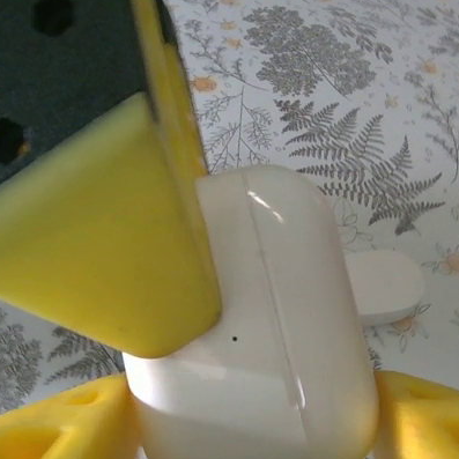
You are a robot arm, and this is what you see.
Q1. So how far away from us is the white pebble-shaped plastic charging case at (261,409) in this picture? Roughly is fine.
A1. 3 inches

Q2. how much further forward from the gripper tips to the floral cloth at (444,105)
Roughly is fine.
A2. 13 inches

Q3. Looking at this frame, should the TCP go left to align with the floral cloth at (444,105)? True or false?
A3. false

